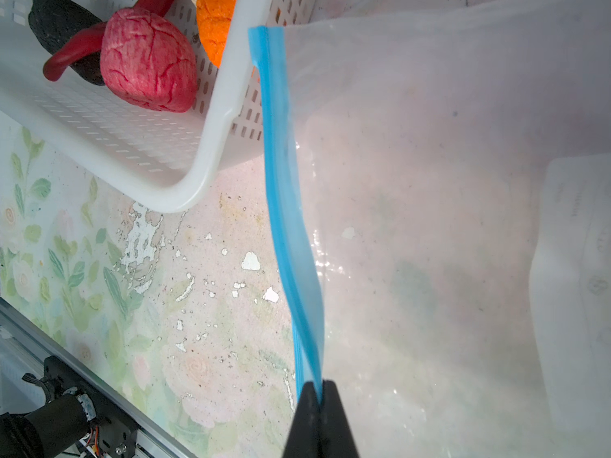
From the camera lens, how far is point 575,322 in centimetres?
16.3

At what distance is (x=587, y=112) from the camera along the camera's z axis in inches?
6.03

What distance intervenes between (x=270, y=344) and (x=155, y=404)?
20.6 centimetres

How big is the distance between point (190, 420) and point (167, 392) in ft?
0.14

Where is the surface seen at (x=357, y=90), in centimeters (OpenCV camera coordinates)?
(4.0, -9.6, 20.6)

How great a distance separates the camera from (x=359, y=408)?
0.756 ft

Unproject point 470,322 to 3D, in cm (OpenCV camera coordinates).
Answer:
(11.7, 6.2, 18.8)

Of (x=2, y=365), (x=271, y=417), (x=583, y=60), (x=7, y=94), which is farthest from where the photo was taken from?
(x=2, y=365)

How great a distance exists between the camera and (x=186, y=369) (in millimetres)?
316

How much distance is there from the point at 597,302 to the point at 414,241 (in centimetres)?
11.0

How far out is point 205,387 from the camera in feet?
1.01

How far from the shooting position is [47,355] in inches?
17.72

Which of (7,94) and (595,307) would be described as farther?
(7,94)

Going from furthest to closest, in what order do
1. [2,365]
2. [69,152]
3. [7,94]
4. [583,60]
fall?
[2,365], [7,94], [69,152], [583,60]

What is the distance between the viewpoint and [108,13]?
0.994ft

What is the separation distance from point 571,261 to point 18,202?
655 millimetres

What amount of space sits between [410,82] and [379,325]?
0.557 ft

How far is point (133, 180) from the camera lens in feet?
0.53

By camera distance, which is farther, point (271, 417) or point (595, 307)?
point (271, 417)

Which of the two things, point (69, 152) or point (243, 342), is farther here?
point (243, 342)

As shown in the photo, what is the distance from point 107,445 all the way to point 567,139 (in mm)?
592

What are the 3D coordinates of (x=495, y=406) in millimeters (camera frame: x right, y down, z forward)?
(136, 119, 186)

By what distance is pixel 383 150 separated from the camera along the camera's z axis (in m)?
0.20
